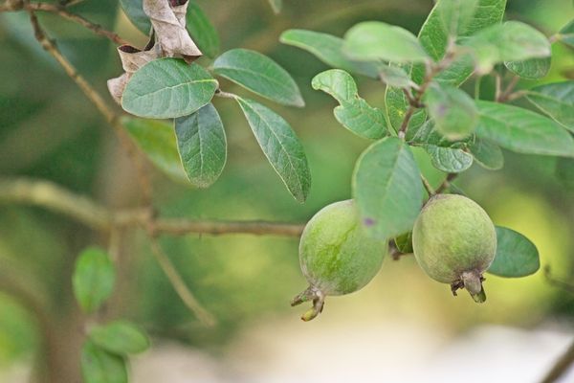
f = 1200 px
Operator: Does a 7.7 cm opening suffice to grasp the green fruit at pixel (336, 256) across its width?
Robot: Yes
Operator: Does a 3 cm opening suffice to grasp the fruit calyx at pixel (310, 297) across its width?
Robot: Yes
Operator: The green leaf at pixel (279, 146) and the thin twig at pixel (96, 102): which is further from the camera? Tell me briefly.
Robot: The thin twig.
